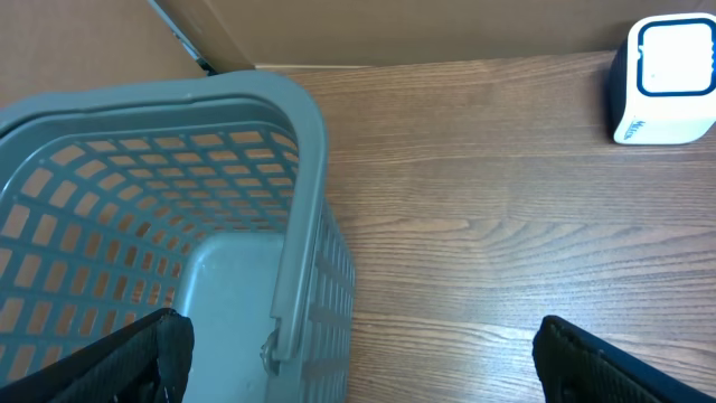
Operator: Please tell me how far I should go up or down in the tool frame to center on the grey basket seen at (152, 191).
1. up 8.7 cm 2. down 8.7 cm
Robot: 2
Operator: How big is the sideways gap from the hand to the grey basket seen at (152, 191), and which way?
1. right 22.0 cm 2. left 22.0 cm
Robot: 2
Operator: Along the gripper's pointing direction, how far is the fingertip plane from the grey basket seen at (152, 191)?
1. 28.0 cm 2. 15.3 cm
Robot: 1
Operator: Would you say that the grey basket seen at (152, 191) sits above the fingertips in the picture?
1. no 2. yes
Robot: 2
